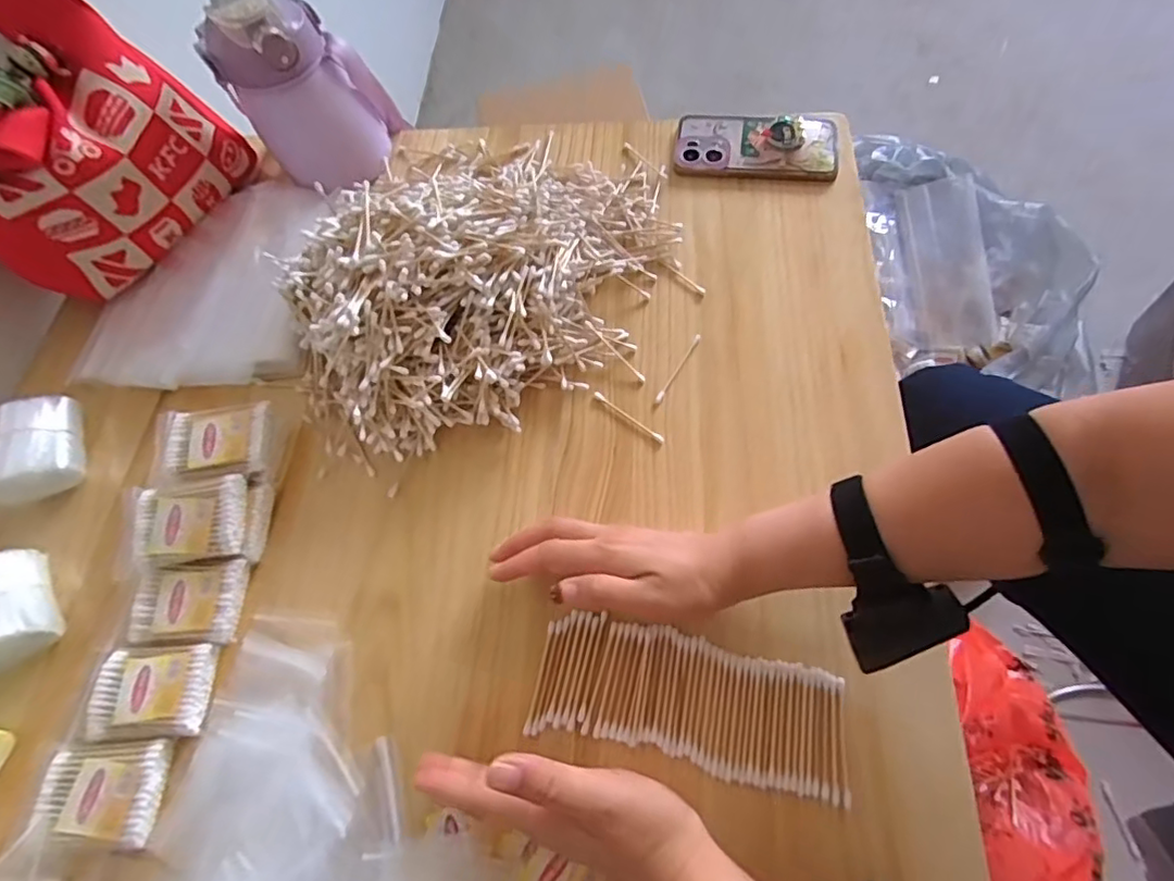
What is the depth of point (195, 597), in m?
0.440
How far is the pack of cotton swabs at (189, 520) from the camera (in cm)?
46.2
